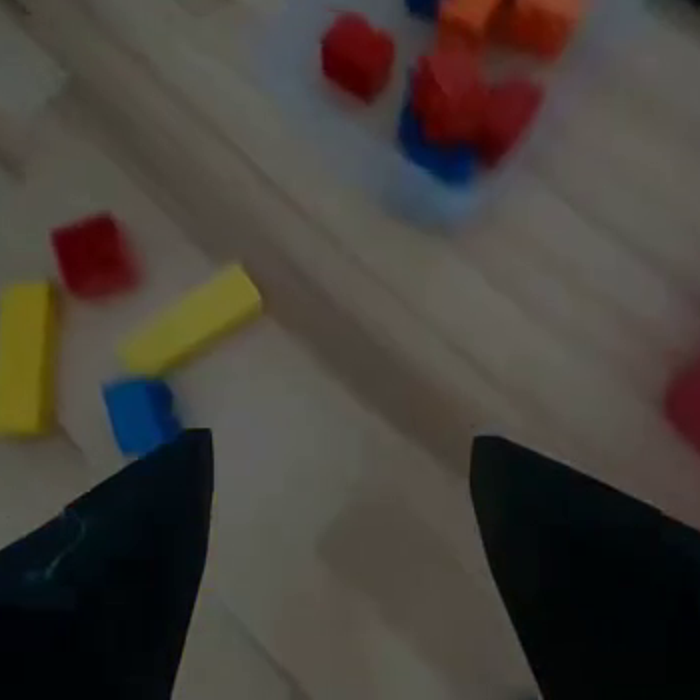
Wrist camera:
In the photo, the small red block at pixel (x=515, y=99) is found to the right of the gripper.
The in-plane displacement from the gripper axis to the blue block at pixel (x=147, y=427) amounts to 7.3 centimetres left and 7.8 centimetres down.
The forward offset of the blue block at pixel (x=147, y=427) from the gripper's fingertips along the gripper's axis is 15.6 centimetres.
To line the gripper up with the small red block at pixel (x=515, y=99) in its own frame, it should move 9.3 centimetres right and 5.6 centimetres up.
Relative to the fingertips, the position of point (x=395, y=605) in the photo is lower.
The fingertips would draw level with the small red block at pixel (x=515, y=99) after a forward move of 22.3 centimetres.
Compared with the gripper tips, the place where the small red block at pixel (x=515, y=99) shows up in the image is higher.
